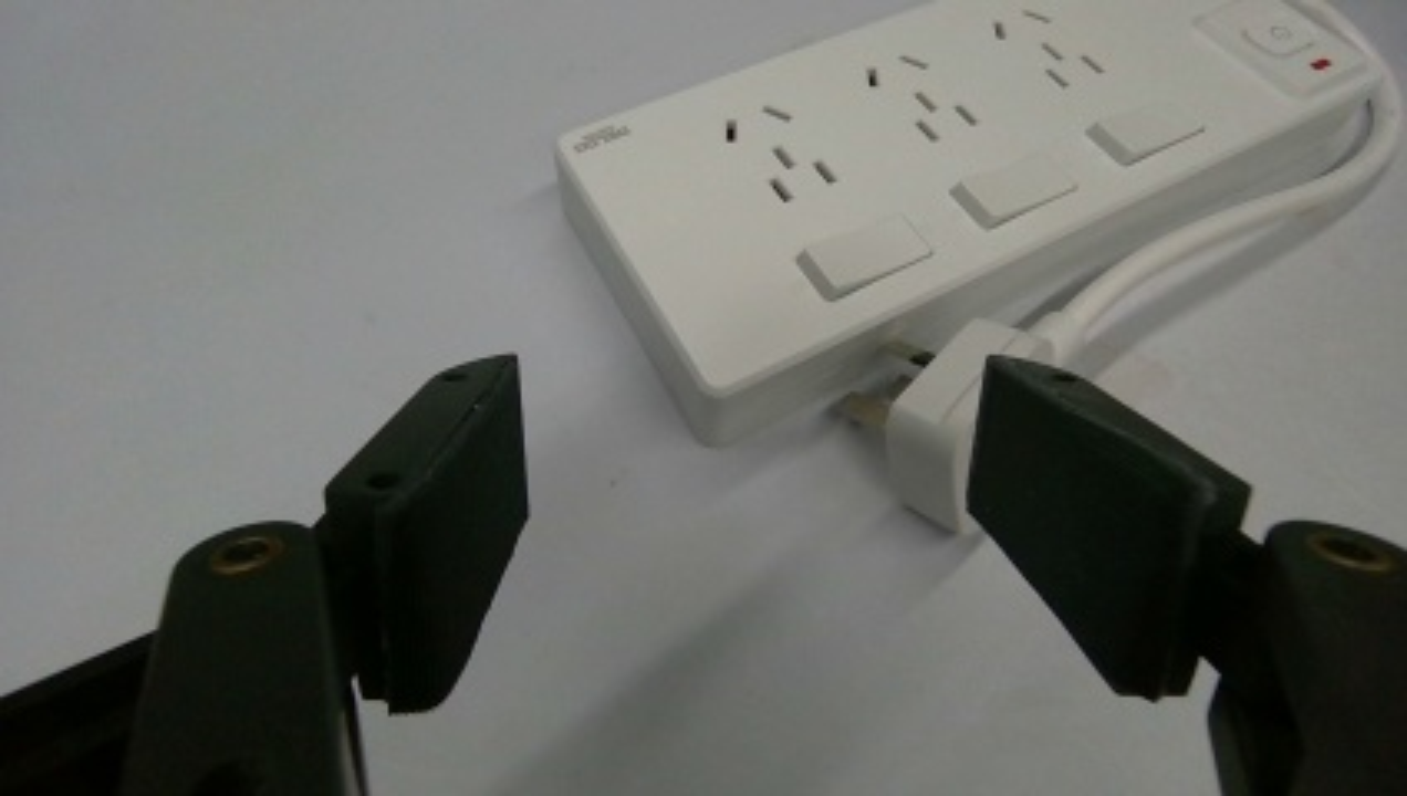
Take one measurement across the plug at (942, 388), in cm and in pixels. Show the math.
Physical size ≈ 3.9 cm
Opposite edges: (896, 491), (973, 322)
Size in pixels = √((973 - 896)² + (491 - 322)²) = 186 px
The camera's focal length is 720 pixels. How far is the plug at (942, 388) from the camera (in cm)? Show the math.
Depth = focal length × physical size / size in pixels = 720 × 3.9 / 186 = 15.1 cm
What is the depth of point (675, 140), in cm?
18.4
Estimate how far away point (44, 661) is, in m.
0.147
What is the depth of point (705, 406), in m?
0.156
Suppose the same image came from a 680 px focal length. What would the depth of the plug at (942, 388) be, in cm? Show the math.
Depth = focal length × physical size / size in pixels = 680 × 3.9 / 186 = 14.3 cm
